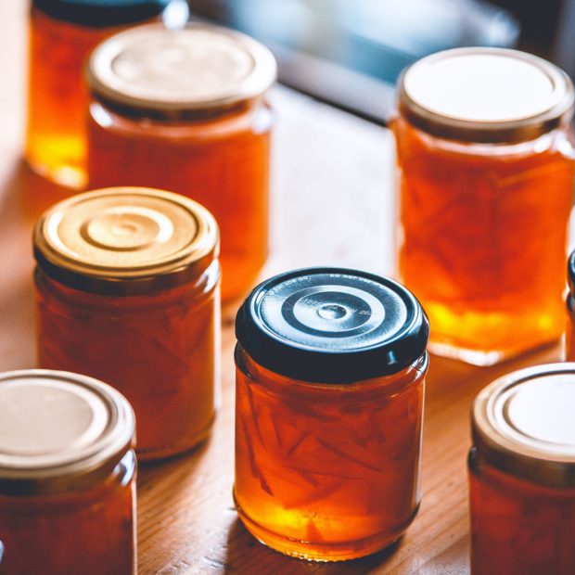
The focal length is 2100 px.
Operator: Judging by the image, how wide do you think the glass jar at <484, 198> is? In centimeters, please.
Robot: ~6.9 cm
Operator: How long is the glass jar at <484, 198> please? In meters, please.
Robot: ~0.126 m
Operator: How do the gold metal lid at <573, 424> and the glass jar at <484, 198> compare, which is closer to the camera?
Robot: the gold metal lid
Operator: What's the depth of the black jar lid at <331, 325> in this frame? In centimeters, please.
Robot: ~70.7 cm
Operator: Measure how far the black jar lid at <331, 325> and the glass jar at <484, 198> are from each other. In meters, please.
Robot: ~0.135 m
